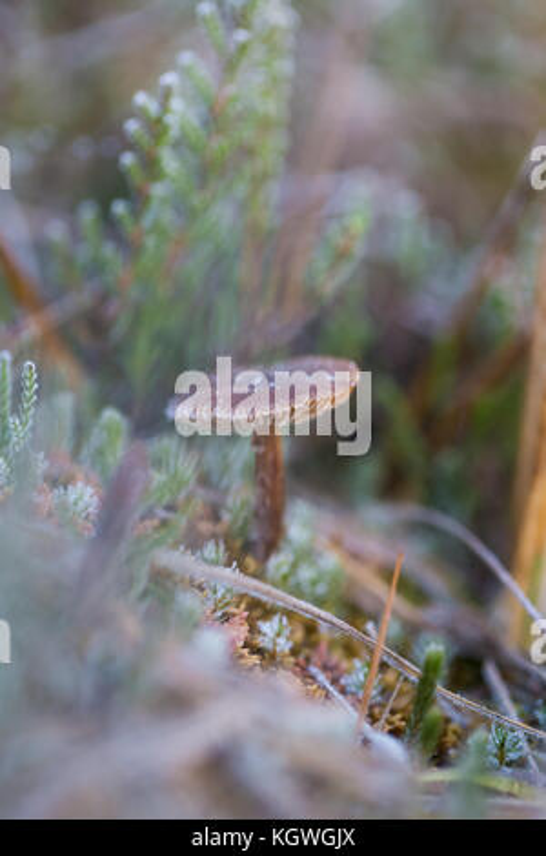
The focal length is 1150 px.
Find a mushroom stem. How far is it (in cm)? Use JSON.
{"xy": [268, 494], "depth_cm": 24.8}
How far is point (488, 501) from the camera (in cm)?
32.6
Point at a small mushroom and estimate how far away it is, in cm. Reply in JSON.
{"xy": [270, 423], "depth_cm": 22.7}
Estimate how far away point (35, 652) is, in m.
0.179
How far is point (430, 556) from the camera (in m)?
0.308
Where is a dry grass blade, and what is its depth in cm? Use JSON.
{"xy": [379, 643], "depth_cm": 21.1}
